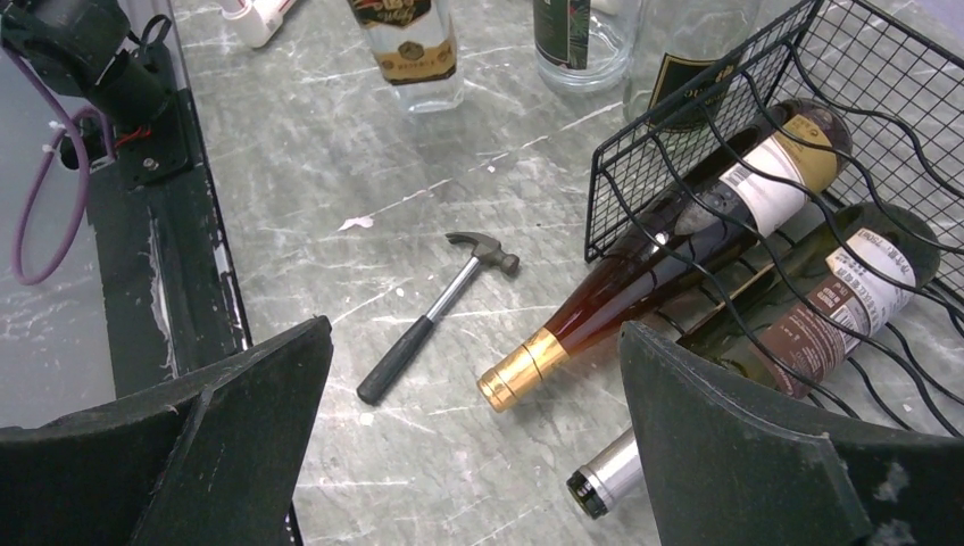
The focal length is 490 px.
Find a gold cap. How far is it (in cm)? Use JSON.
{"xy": [530, 363], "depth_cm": 33.5}
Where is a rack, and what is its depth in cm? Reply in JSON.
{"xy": [838, 56], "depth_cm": 46.6}
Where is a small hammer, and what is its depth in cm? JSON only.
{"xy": [487, 253], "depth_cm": 41.2}
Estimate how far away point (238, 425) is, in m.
0.097
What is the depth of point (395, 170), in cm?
47.5
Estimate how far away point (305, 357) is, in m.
0.130
